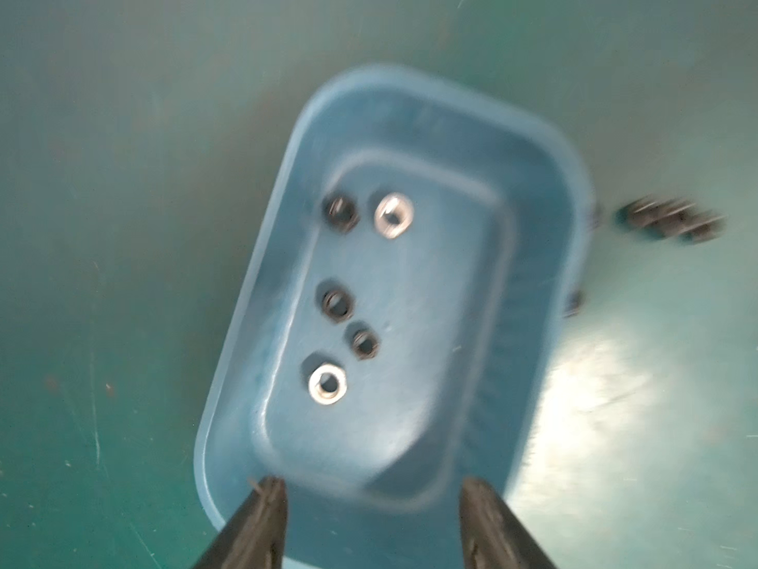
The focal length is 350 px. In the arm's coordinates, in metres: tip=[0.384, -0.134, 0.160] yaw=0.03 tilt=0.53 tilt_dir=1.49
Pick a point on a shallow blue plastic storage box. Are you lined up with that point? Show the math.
Shallow blue plastic storage box: at (523, 324)
Spot straight below the gripper: (361, 392)
Offset right in the image ≈ 0.095 m
Offset up in the image ≈ 0.044 m
Image right, in the arm's axes = (cos(yaw), sin(yaw)) = (cos(0.03), sin(0.03)) = (1.000, 0.030)
Image up, in the arm's axes = (-sin(yaw), cos(yaw)) = (-0.030, 1.000)
Move = offset right × image right + offset up × image up = 0.095 × (1.000, 0.030) + 0.044 × (-0.030, 1.000) = (0.094, 0.047) m
Goal = tip + move = (0.384, -0.134) + (0.094, 0.047) = (0.478, -0.087) m
Length of the move = √(0.094² + 0.047²) = 0.105 m
Lined up (within 0.02 m)? 0.105 ≥ 0.02, so no
